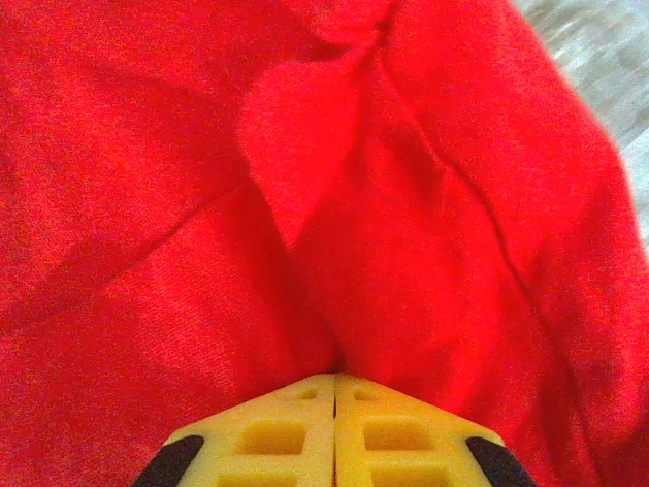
**How far does the red cloth at (x=200, y=203) lie from the point of view of this shot in cm?**
9.4 cm

**how far away is point (x=223, y=293) from the camera in this shot
(in cm)**
9.2 cm

**point (x=447, y=65) further than 5 cm from cam
Yes or no?**
Yes

